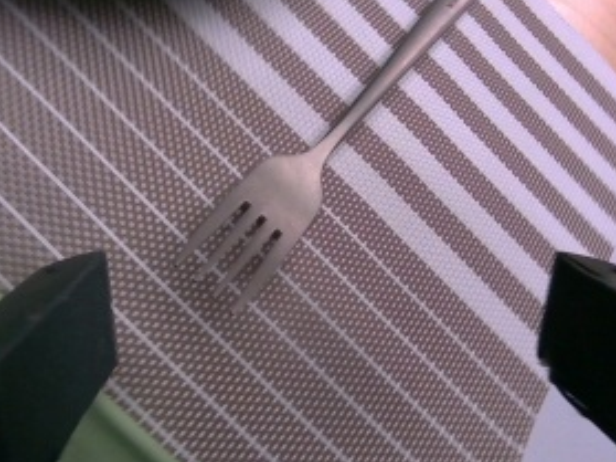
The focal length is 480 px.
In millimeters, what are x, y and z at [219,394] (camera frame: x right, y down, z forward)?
(-22, 41, 118)

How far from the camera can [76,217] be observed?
4.60 inches

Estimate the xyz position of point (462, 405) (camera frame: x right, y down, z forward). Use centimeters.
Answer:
(4.6, 5.2, 14.4)

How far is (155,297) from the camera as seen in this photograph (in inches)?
4.67

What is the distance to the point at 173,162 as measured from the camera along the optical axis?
0.131 m

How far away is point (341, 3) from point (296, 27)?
2.3 cm

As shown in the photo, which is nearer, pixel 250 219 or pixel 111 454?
pixel 111 454

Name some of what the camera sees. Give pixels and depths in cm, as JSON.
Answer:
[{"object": "striped placemat", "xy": [431, 312], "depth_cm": 14.9}, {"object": "fork", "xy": [283, 206], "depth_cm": 14.0}]

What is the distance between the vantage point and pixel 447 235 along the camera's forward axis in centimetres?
16.0

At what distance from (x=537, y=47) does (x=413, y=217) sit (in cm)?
10.9

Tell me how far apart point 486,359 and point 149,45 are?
13.9cm

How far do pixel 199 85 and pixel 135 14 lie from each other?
2.8cm

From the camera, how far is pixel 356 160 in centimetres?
15.5

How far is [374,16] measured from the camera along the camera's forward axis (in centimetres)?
17.7

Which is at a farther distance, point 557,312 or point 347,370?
point 347,370

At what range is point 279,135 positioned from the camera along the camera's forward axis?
146 millimetres

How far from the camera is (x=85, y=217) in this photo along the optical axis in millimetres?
118

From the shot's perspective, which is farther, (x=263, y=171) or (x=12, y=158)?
(x=263, y=171)
